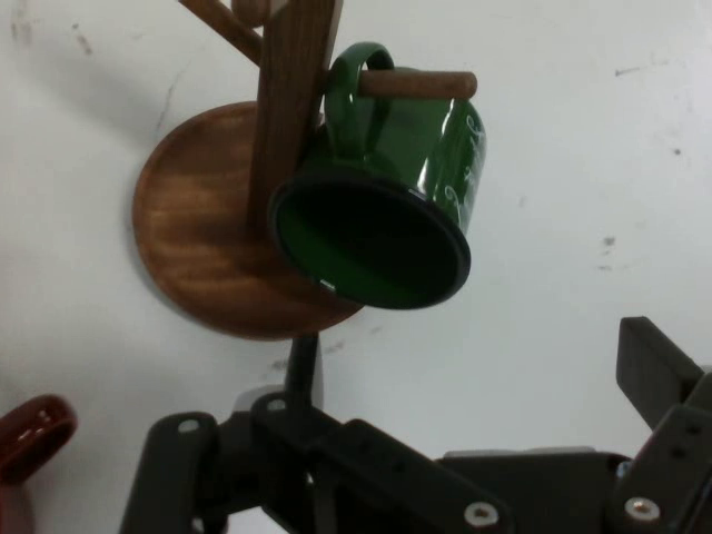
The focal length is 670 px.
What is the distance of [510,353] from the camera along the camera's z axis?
38.5cm

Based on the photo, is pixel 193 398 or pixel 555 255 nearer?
pixel 193 398

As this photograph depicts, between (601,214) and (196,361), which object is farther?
(601,214)

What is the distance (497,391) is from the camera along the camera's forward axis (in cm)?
37.5

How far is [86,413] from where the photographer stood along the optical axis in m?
0.32

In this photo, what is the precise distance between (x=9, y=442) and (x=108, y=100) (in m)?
0.21

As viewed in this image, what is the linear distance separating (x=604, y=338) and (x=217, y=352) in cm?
22.6

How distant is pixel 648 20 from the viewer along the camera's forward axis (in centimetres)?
52.8

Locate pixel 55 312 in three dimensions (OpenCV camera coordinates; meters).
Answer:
(-0.149, 0.023, 0.336)

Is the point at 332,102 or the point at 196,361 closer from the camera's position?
the point at 332,102

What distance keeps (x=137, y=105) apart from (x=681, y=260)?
0.35m

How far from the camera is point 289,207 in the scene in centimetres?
27.9

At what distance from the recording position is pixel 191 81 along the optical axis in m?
0.40

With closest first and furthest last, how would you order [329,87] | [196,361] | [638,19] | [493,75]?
1. [329,87]
2. [196,361]
3. [493,75]
4. [638,19]

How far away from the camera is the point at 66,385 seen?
325mm

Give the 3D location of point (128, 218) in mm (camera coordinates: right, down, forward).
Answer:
(-121, -25, 359)

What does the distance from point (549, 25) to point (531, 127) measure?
0.10 meters

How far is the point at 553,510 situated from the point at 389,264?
214 mm

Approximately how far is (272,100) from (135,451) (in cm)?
18.3

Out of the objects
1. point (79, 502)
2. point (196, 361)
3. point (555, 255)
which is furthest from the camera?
point (555, 255)

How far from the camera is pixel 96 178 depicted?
14.37 inches

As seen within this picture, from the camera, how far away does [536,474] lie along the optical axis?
0.358 feet

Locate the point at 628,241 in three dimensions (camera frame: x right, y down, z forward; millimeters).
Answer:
(174, -15, 435)
